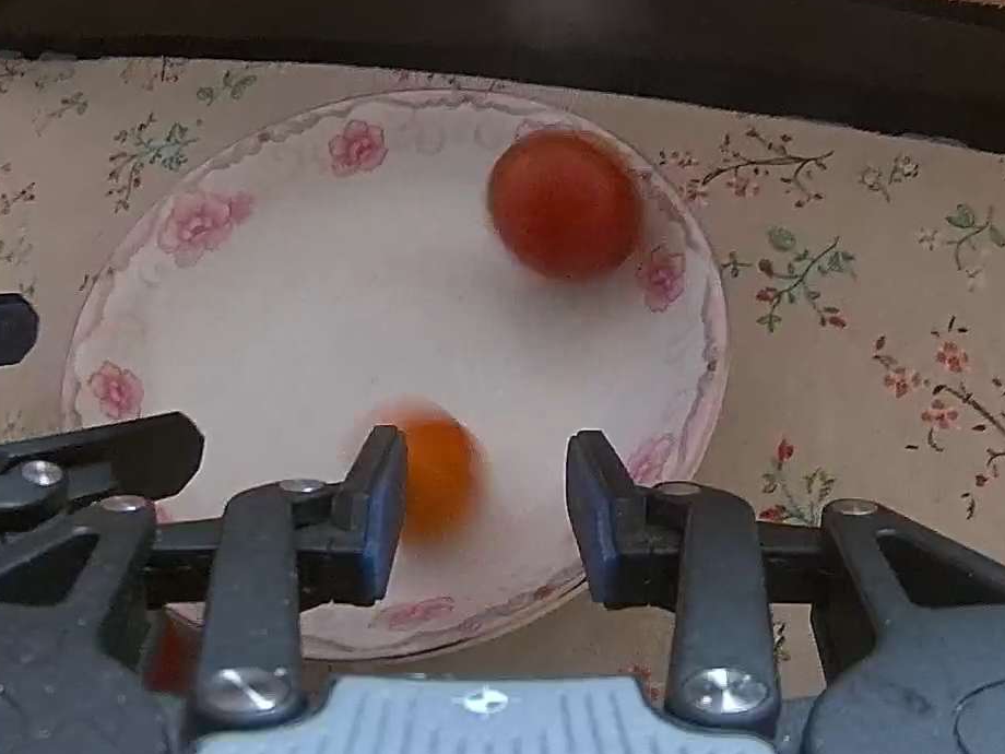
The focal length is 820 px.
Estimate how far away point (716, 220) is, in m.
0.260
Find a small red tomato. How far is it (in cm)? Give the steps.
Pixel: (564, 203)
Opposite edges: (512, 254), (616, 159)
Size in the image = √((616 − 512)² + (254 − 159)²) = 141 px
Actual size ≈ 3.9 cm
Distance = focal length × actual size / size in the image = 820 × 3.9 / 141 = 22.7 cm
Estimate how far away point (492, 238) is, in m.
0.256
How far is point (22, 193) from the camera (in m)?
0.321
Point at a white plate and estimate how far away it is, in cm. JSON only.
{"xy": [321, 277], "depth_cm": 25.7}
